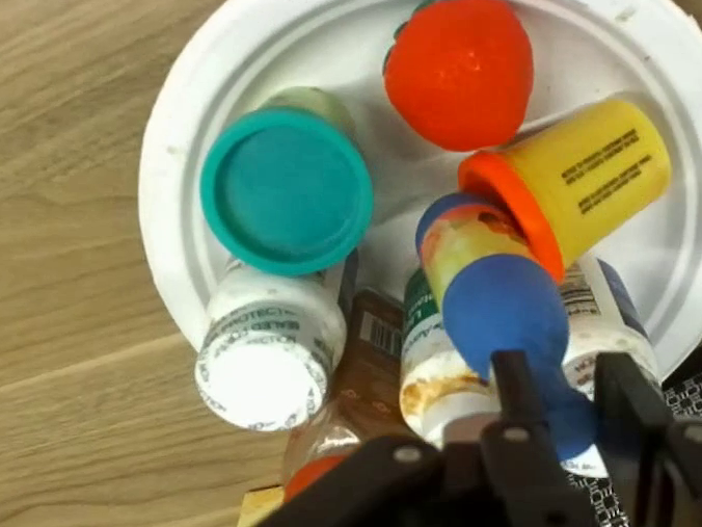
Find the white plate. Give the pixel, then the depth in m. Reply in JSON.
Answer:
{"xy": [174, 168], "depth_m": 0.269}

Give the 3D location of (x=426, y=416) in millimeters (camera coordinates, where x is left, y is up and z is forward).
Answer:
(-23, -47, 230)

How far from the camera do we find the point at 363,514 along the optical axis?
10.3 centimetres

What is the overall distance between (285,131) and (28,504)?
0.28m

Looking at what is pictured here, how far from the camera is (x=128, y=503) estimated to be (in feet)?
1.29

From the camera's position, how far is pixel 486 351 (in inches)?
7.22

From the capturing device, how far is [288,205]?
0.766 feet

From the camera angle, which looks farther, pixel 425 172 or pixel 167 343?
pixel 167 343

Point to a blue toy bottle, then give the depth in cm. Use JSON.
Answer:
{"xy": [506, 310], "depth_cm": 18.5}

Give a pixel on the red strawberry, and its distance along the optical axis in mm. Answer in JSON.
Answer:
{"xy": [461, 70], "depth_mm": 219}

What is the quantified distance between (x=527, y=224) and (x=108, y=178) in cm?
16.3

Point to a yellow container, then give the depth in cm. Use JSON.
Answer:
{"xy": [604, 174], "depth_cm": 22.5}

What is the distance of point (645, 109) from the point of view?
0.830ft

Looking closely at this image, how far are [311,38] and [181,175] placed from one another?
0.212 ft

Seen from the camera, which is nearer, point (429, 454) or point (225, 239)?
point (429, 454)

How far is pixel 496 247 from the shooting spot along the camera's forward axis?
0.673 feet

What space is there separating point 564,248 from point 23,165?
7.89 inches

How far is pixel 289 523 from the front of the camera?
4.05 inches

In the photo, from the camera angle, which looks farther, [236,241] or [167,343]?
[167,343]

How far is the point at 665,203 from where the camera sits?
0.899 ft

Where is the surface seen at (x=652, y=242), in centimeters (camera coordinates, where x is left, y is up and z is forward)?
(-11.5, 0.8, 28.2)
